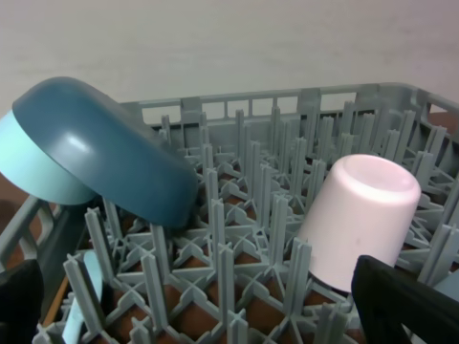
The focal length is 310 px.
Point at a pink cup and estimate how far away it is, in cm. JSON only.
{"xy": [360, 220], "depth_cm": 20.5}
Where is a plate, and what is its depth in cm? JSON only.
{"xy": [122, 143], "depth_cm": 24.3}
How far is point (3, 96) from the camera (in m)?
0.57
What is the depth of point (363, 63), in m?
0.57
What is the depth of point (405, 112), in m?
0.40
